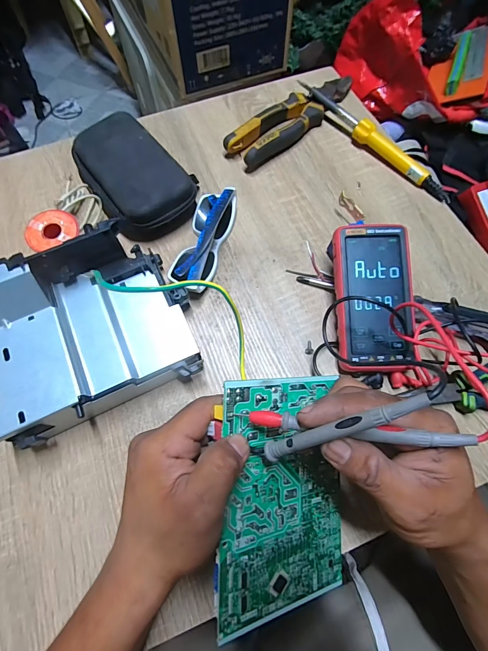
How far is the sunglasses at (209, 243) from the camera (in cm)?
38.2
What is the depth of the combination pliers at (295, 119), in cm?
47.1
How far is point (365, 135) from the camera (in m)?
0.442
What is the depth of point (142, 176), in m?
0.393
